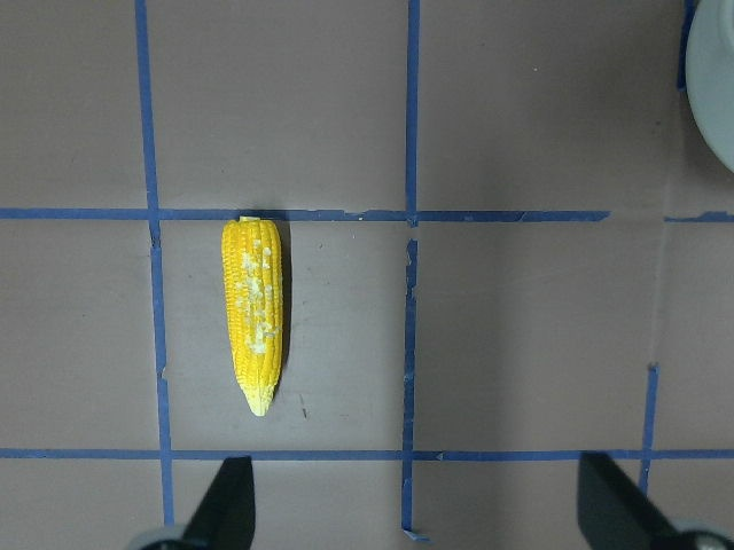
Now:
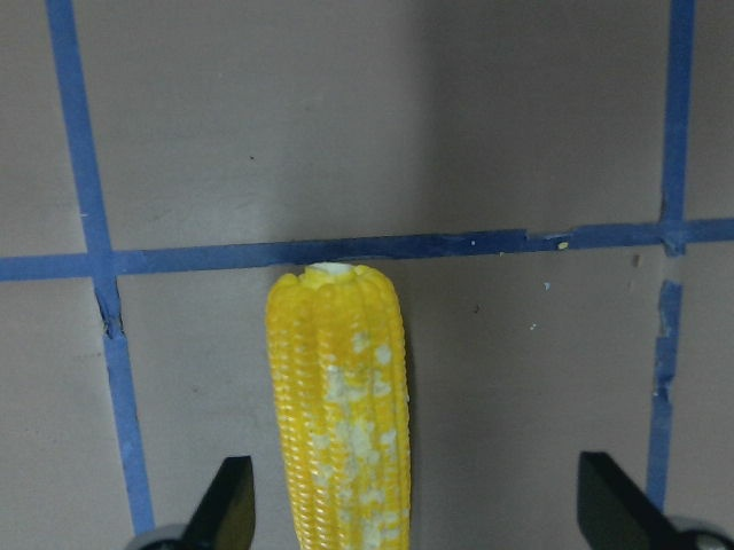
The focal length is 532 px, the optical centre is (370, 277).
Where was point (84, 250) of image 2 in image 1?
[146, 207]
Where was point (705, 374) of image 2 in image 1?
[431, 285]
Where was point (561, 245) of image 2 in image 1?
[359, 218]
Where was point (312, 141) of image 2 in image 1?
[249, 165]
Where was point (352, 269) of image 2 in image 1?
[259, 218]
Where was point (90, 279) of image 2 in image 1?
[147, 220]
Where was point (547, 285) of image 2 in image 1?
[353, 237]
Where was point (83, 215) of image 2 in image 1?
[147, 192]
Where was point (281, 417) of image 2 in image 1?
[225, 278]
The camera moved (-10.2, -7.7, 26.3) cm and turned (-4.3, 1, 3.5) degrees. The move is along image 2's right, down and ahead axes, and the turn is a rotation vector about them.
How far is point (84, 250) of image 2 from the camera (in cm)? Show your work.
Match in image 1: (146, 207)
Lens distortion: small
With the camera's turn undone = (146, 207) rotated by (4.3, -1, -3.5) degrees = (127, 180)
Shift in y = 180 - 250 = -70 px
Pixels from centre = 180 - 277 = -97 px
Depth = (focal length · move down - pixels from centre · move ahead) / shift = (532 · (-7.7) - (-97) · 26.3) / (-70) = (-4096.4 - (-2551.1)) / (-70) = -1545.3 / (-70) = 22.1 cm
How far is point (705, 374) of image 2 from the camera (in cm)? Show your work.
Match in image 1: (431, 285)
Lens distortion: small
With the camera's turn undone = (431, 285) rotated by (4.3, -1, -3.5) degrees = (421, 242)
Shift in x = 421 - 705 = -284 px
Pixels from centre = 421 - 370 = 51 px
Depth = (focal length · move right - pixels from centre · move ahead) / shift = (532 · (-10.2) - 51 · 26.3) / (-284) = (-5426.4 - 1341.3) / (-284) = -6767.7 / (-284) = 23.8 cm
